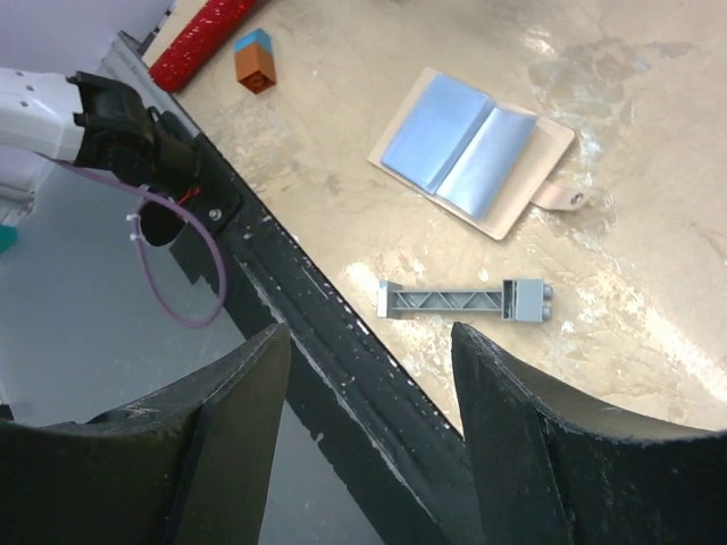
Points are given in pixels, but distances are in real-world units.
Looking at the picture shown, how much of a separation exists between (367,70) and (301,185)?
0.14m

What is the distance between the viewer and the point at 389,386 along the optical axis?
0.40 meters

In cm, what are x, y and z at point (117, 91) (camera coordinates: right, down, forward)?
(-25.0, -18.5, 43.4)

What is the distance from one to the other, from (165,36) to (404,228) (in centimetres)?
47.5

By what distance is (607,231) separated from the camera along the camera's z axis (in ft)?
1.11

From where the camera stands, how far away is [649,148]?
1.091ft

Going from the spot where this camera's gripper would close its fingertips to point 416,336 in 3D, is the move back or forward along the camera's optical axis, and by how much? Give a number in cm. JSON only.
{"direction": "forward", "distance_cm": 24.8}

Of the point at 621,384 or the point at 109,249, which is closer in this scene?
the point at 621,384

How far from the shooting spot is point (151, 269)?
55.4cm

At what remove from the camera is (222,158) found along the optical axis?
1.743 ft

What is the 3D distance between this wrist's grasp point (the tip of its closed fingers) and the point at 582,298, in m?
0.25

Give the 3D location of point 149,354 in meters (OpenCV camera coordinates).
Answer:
(-0.269, 0.091, 0.536)

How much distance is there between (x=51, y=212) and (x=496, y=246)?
0.67 m

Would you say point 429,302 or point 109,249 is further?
point 109,249

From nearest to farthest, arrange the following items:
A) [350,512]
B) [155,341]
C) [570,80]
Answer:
[570,80] < [350,512] < [155,341]

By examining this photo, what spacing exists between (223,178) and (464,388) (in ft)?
1.51

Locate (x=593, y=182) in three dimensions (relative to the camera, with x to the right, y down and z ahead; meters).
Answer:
(0.173, -0.076, 0.347)

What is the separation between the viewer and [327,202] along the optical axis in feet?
1.50

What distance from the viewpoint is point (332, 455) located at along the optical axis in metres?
0.41

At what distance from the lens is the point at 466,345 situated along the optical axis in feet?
0.42

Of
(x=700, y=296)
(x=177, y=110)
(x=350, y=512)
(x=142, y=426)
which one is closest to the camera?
(x=142, y=426)

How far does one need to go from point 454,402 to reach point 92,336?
49.3 centimetres

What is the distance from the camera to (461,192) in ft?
1.24

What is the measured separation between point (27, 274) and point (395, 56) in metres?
0.64

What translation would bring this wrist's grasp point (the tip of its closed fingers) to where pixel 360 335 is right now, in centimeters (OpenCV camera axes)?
(-1.0, 3.5, 27.0)

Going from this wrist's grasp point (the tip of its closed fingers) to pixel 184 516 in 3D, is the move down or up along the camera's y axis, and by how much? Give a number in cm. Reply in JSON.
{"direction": "down", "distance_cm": 1.9}
